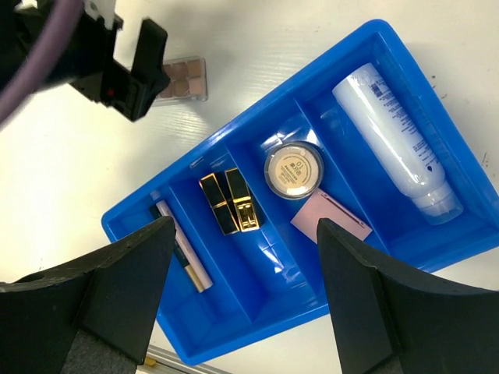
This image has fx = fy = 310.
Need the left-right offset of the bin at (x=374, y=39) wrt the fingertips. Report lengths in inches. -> Right 3.9in
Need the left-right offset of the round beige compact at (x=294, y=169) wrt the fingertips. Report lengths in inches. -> Right 1.7in
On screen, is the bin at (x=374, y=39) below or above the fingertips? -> Above
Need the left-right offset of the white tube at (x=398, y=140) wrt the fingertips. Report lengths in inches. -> Right 5.1in
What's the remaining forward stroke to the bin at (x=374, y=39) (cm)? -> 16.4cm
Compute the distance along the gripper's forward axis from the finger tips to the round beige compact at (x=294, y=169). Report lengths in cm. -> 13.8cm
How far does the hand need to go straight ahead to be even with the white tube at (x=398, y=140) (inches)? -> 4.9in
